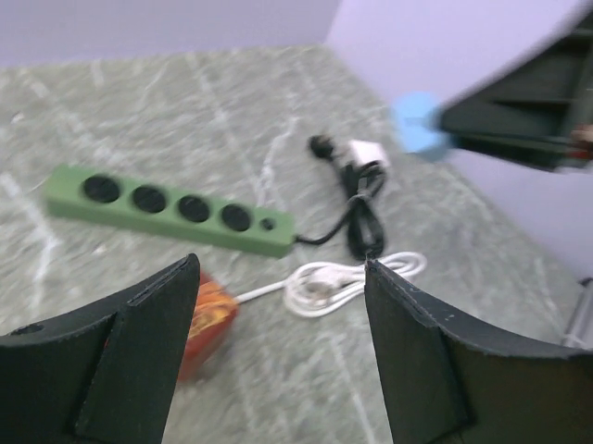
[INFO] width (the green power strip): 50 millimetres
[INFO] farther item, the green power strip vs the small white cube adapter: The small white cube adapter
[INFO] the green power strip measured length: 249 millimetres
